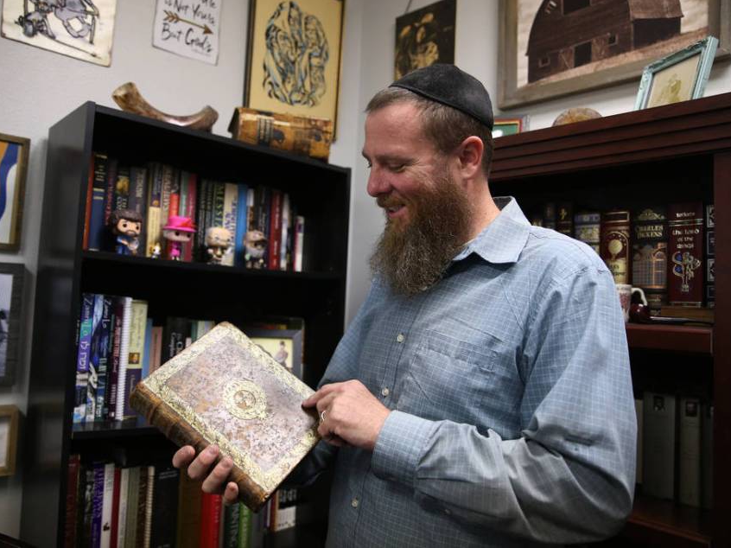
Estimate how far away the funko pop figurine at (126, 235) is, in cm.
145.9
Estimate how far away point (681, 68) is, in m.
1.280
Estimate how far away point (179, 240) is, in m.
1.561
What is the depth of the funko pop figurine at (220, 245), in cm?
164.0
